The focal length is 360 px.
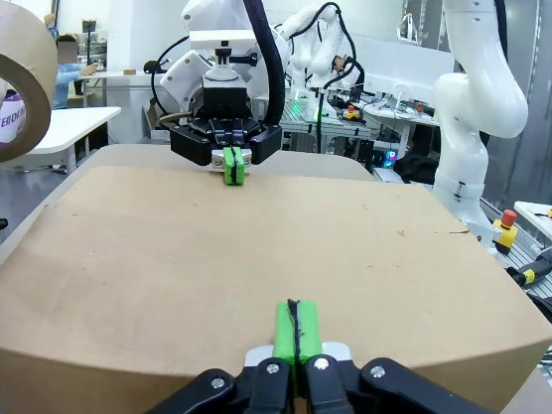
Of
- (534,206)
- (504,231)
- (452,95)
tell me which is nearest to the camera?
(452,95)

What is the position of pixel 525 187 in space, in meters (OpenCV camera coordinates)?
(2.469, -0.217, 2.948)

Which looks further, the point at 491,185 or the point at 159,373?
the point at 491,185

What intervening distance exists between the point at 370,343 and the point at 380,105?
2.343 meters

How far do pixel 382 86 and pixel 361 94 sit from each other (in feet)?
1.081

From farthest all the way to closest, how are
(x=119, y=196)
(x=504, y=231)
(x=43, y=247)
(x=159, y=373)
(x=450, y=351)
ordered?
(x=504, y=231)
(x=119, y=196)
(x=43, y=247)
(x=450, y=351)
(x=159, y=373)

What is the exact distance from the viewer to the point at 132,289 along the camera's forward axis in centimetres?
17.9

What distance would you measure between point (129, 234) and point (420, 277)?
0.645ft

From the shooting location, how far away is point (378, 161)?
2422mm

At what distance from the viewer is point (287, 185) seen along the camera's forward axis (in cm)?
33.7

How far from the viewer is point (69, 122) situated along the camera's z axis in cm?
103.0

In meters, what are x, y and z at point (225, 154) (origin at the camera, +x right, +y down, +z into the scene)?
(-0.047, -0.050, 0.333)

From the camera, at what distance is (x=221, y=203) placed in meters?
0.289

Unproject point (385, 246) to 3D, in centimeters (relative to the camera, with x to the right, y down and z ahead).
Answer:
(8.0, 2.9, 25.2)

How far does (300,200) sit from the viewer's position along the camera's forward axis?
30.8cm

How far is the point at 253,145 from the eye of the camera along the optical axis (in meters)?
0.366

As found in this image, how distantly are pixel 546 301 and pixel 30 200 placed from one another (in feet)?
10.453

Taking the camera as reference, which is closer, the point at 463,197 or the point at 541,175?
the point at 463,197

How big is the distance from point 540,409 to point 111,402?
33.5cm

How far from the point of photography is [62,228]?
224 millimetres

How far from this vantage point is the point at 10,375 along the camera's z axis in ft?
0.439

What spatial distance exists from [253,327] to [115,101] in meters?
3.904

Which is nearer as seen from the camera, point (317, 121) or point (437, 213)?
point (437, 213)
